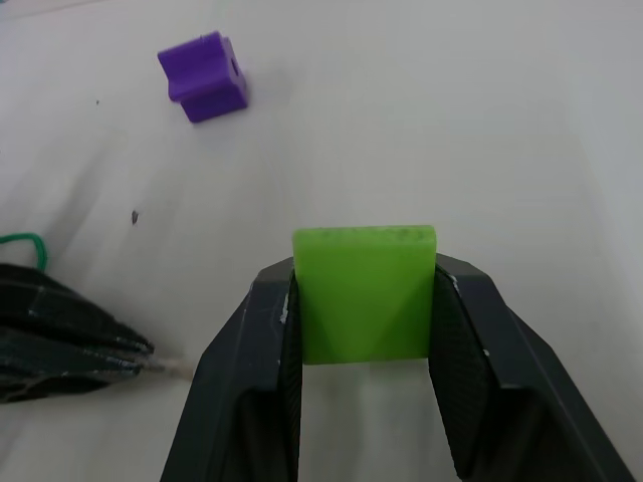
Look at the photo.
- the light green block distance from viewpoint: 8.0cm.
